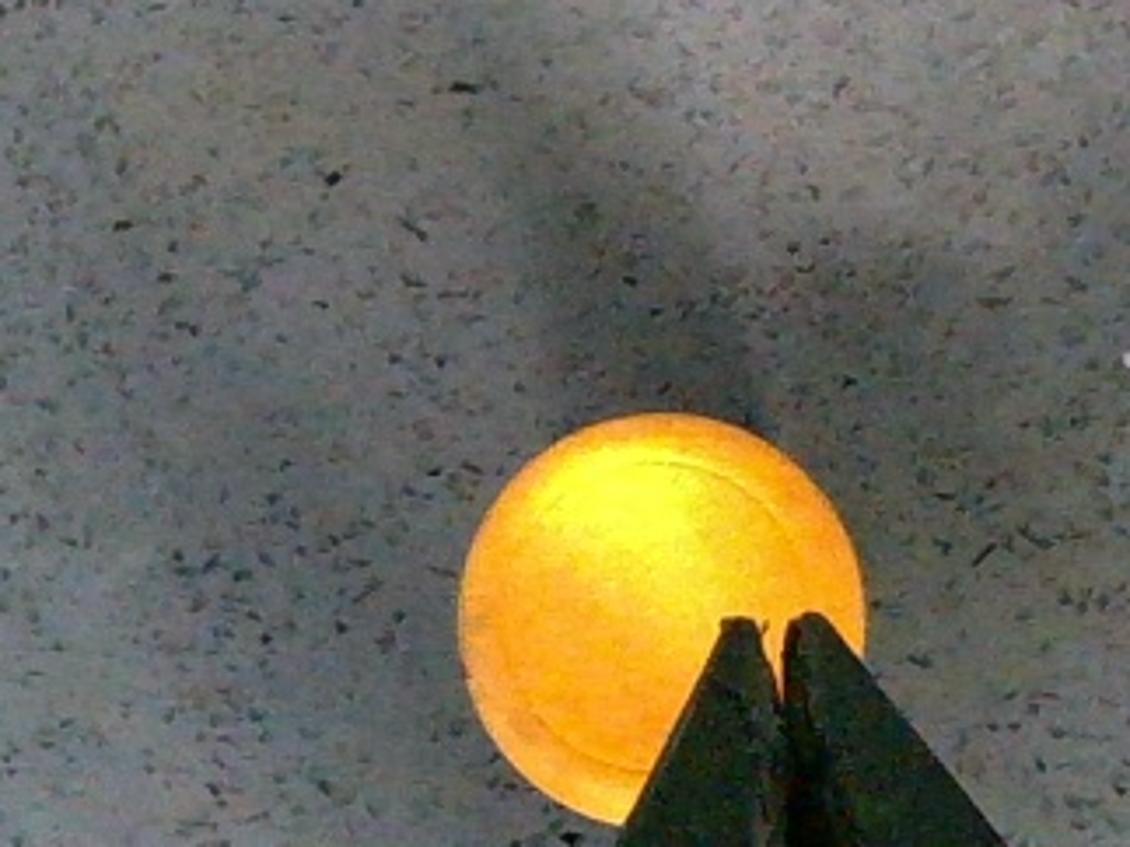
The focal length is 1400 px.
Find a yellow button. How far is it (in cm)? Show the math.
Position in the image: (652, 530)
Endpoints: (480, 709), (805, 478)
Size in pixels = sqrt((805 - 480)^2 + (709 - 478)^2) = 399 px
Real size: about 3.7 cm
Distance = focal length * real size / size in pixels = 1400 * 3.7 / 399 = 13.0 cm
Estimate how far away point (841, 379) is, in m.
0.204
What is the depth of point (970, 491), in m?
0.199
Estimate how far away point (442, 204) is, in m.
0.217
